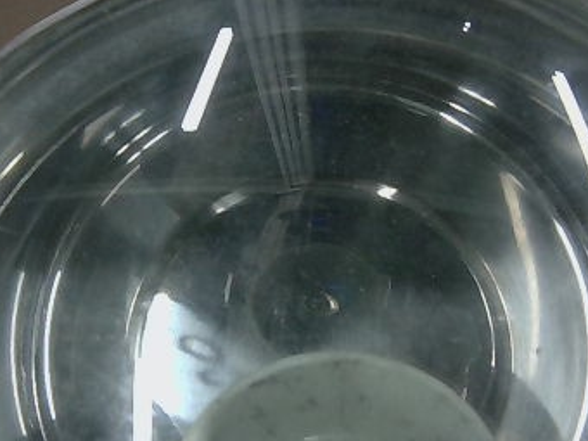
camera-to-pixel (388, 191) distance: 0.230 meters
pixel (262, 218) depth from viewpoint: 0.229 meters
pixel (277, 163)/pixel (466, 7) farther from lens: pixel (277, 163)
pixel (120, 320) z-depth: 0.228 meters
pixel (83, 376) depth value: 0.226 meters
